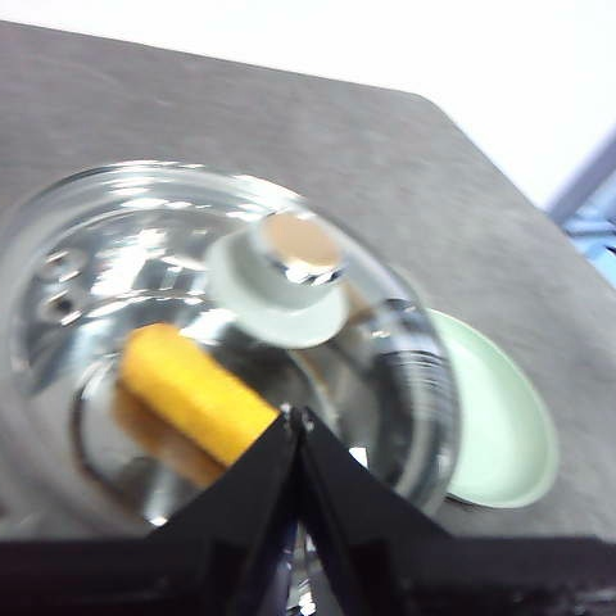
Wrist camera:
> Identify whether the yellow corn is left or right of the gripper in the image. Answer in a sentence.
The side of the gripper that the yellow corn is on is the left.
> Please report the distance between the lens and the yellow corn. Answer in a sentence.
From the lens, the yellow corn is about 27.9 centimeters away.
